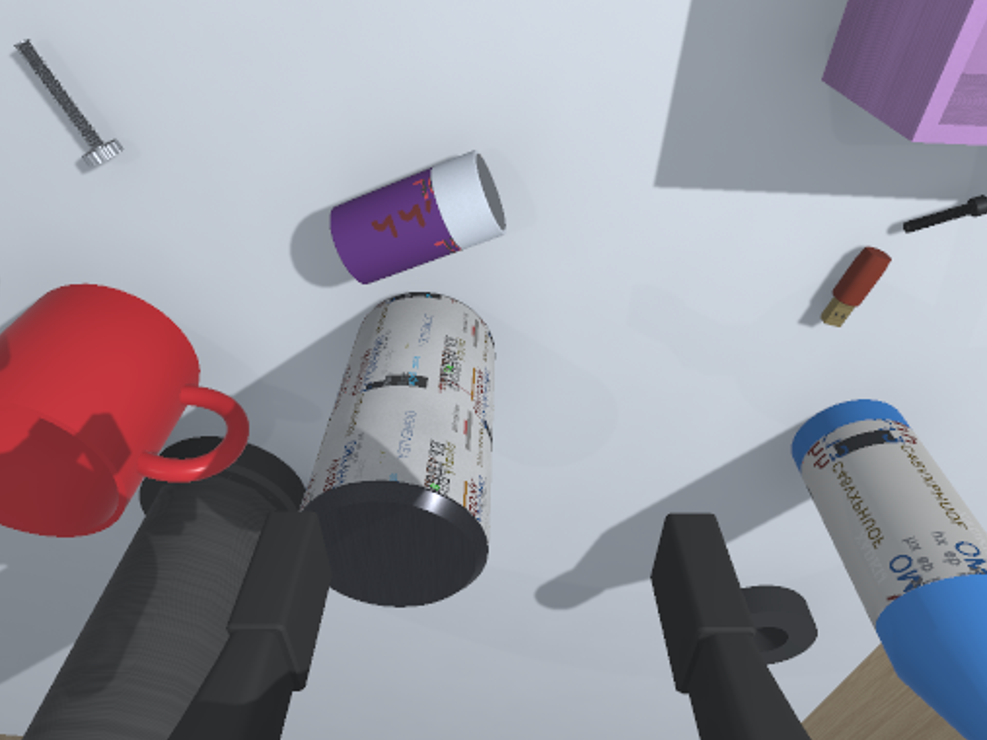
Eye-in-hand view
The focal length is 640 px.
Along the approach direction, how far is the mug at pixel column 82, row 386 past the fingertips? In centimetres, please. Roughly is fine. 12 cm
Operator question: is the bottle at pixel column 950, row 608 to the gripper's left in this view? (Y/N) N
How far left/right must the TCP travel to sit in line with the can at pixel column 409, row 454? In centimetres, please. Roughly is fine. 3 cm left
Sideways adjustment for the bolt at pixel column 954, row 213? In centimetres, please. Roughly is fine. 18 cm right
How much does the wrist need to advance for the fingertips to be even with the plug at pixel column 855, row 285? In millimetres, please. 166 mm
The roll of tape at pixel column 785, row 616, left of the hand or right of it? right
